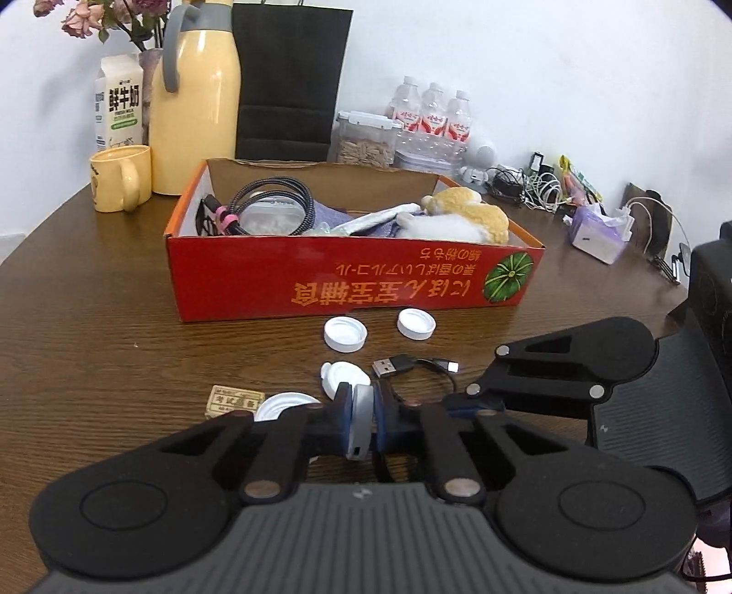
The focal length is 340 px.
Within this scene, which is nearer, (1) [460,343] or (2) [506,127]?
(1) [460,343]

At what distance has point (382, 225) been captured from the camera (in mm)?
319

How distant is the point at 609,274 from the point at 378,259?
1.695ft

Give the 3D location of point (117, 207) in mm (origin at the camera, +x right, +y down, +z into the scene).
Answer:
(-337, -134, 365)

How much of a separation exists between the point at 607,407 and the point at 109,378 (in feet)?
0.916

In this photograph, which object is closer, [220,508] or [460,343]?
[220,508]

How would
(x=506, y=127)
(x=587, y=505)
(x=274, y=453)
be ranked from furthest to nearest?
(x=506, y=127), (x=274, y=453), (x=587, y=505)

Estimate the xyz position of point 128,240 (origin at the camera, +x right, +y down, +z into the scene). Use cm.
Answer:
(-26.5, -7.3, 31.5)

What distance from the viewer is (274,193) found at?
1.071 feet

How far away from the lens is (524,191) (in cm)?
76.5

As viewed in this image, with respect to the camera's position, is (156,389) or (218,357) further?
(218,357)

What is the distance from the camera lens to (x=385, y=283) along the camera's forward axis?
0.868 ft

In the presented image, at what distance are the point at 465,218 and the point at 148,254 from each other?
0.317m

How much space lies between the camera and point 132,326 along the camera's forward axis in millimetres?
218

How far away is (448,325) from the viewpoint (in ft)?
0.956

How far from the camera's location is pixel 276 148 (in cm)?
55.9

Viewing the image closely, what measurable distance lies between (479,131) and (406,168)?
279 millimetres

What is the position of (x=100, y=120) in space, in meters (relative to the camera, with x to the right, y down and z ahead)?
(-0.437, -0.307, 0.377)

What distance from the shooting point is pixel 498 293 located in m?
0.318

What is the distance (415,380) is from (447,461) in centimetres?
16.6

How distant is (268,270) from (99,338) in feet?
0.475

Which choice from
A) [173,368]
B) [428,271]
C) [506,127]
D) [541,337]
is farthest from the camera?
[506,127]

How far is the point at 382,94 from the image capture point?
0.638 m
